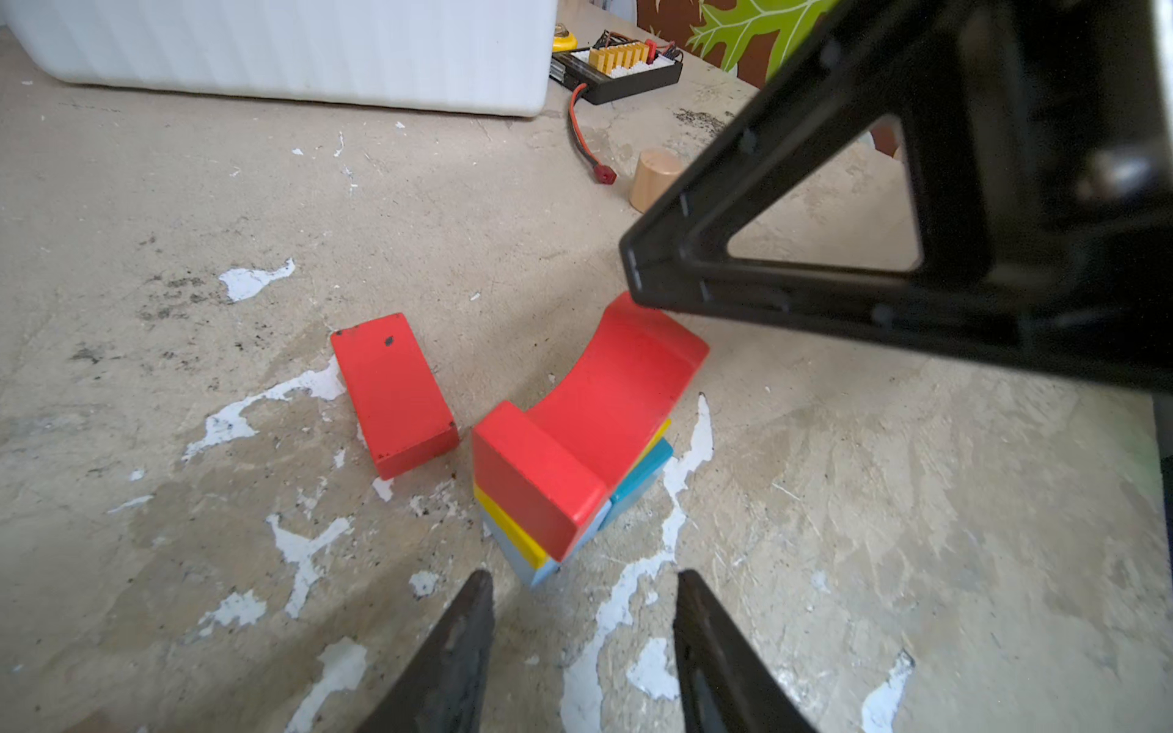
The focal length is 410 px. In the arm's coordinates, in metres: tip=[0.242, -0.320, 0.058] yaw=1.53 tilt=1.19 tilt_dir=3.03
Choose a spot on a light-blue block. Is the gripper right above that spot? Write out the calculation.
Light-blue block: pixel (531, 576)
Spot straight below the gripper: (556, 641)
Offset right in the picture ≈ -0.010 m
Offset up in the picture ≈ 0.014 m
Picture right, in the arm's axes = (cos(yaw), sin(yaw)) = (cos(1.53), sin(1.53)) = (0.041, 0.999)
Picture up, in the arm's axes = (-sin(yaw), cos(yaw)) = (-0.999, 0.041)
Move = offset right × picture right + offset up × picture up = -0.010 × (0.041, 0.999) + 0.014 × (-0.999, 0.041) = (-0.014, -0.009) m
New position = tip + move = (0.242, -0.320) + (-0.014, -0.009) = (0.228, -0.329) m
Length of the move = √((-0.014)² + (-0.009)²) = 0.017 m
Lined up (within 0.02 m)? 0.017 < 0.02, so yes
